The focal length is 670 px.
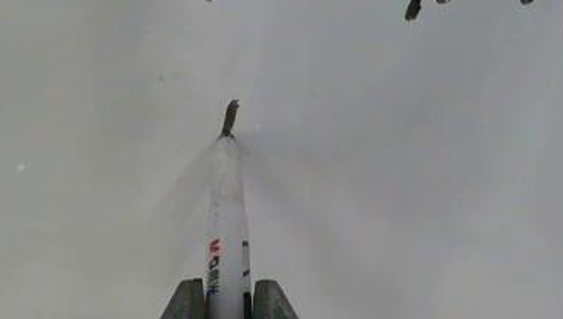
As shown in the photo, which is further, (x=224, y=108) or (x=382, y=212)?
(x=382, y=212)

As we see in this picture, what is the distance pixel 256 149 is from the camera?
0.186 m

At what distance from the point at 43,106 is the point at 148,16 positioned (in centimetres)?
4.2

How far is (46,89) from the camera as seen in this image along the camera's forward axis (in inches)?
6.98

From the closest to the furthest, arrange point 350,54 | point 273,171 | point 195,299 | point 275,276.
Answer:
point 195,299
point 350,54
point 273,171
point 275,276

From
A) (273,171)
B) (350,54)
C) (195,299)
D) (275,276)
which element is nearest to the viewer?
(195,299)

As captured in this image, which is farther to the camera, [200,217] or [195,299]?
[200,217]

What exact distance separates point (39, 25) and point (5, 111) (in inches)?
1.18

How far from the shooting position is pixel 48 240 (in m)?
0.210

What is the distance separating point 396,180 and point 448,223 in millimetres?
23

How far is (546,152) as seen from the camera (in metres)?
0.183

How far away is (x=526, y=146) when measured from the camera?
0.600 feet

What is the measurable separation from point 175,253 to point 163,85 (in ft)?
0.202

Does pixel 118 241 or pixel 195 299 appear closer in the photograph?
pixel 195 299

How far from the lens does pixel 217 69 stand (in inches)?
6.75

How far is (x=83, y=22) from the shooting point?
16.5 cm

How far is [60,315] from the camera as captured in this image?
0.232 metres

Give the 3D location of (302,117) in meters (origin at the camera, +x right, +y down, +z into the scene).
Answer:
(0.006, -0.011, 0.179)

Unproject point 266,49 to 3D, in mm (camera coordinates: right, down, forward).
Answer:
(-4, -27, 168)

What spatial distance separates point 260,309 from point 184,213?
3.60 inches

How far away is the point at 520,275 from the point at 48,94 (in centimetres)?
15.4

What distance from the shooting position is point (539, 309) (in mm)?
221

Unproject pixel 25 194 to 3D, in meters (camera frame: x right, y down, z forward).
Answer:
(-0.078, 0.011, 0.199)
